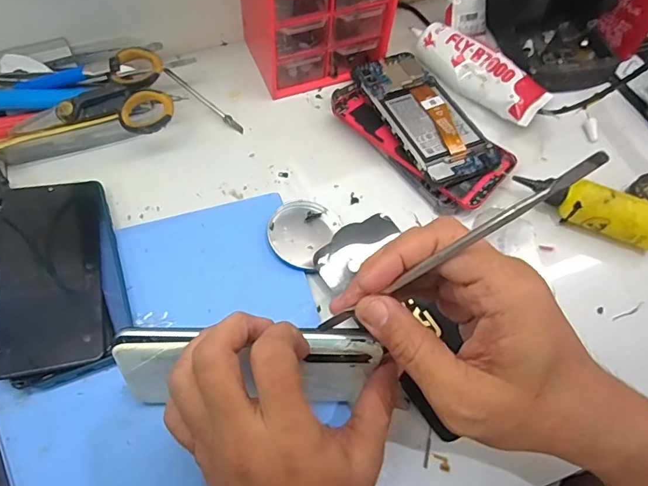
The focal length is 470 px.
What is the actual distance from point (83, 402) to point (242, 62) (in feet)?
1.19

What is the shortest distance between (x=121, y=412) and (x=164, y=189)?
0.19 meters

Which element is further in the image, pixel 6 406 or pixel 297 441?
pixel 6 406

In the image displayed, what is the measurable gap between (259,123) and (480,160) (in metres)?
0.21

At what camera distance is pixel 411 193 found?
42.4 centimetres

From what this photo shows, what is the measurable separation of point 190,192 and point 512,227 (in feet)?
0.93

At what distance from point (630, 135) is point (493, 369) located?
37.8cm

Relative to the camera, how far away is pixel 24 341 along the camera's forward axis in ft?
1.03

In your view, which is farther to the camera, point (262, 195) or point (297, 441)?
point (262, 195)

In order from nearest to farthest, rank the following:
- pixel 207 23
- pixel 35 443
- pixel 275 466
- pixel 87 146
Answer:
pixel 275 466 < pixel 35 443 < pixel 87 146 < pixel 207 23

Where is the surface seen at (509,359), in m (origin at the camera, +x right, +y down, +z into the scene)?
(0.080, 0.050, 0.213)

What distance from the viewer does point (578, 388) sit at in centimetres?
21.8

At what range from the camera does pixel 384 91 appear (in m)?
0.45

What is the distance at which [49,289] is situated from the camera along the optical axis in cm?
33.4

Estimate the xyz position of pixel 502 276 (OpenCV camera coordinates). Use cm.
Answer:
(7.9, 1.5, 21.6)

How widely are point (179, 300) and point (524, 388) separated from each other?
0.814 feet

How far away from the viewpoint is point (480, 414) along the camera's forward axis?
215 mm

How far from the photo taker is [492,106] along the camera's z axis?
468 millimetres

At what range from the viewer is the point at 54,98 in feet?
1.32

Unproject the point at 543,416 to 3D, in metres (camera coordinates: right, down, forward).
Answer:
(0.096, 0.076, 0.216)

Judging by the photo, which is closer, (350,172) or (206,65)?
(350,172)

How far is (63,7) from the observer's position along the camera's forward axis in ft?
1.36

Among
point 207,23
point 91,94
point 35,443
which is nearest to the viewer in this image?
point 35,443
